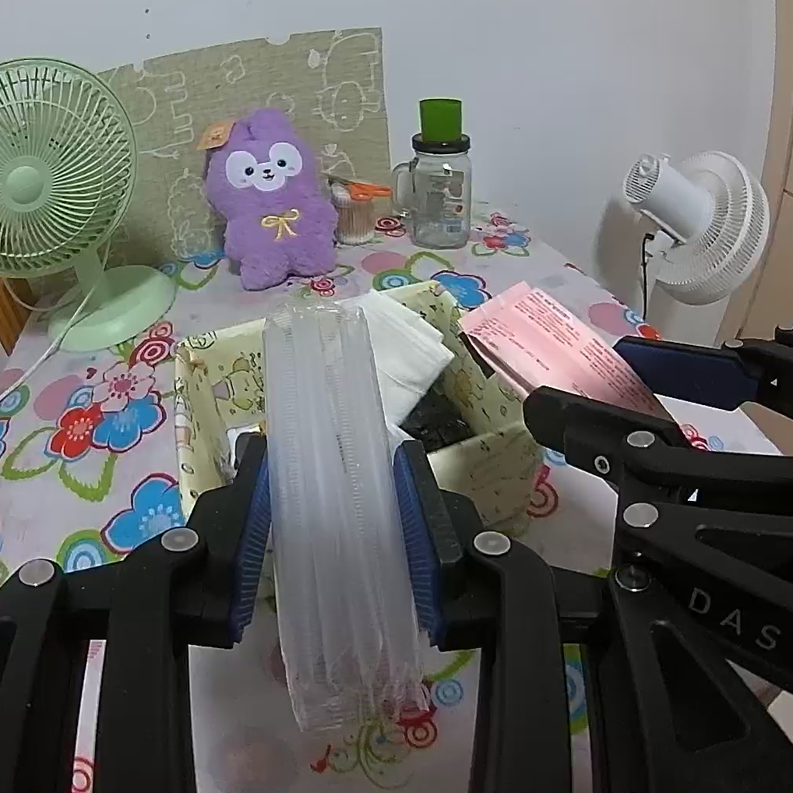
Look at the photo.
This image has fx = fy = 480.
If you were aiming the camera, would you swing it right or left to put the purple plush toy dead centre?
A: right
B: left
B
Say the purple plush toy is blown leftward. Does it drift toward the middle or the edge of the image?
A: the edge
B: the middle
A
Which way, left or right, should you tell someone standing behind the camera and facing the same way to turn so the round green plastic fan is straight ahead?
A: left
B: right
A
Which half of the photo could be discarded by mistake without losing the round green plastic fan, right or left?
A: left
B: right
B
